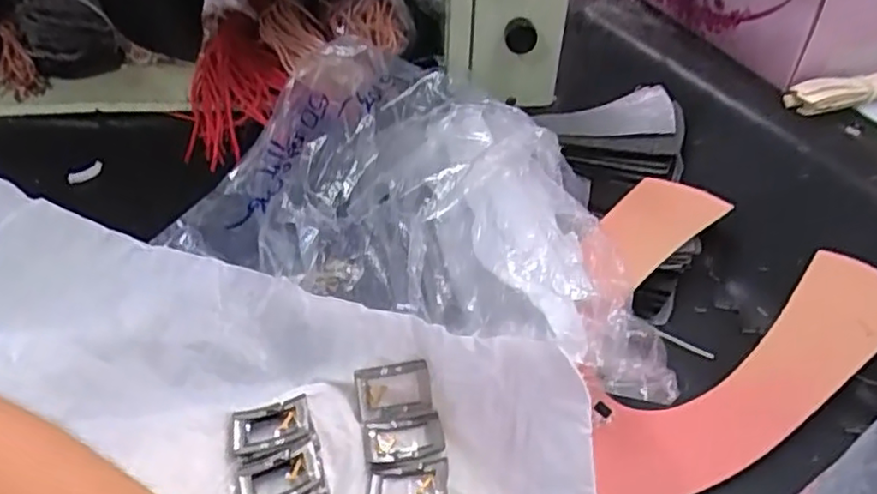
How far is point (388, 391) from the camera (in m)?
0.384
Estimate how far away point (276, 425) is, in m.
0.364
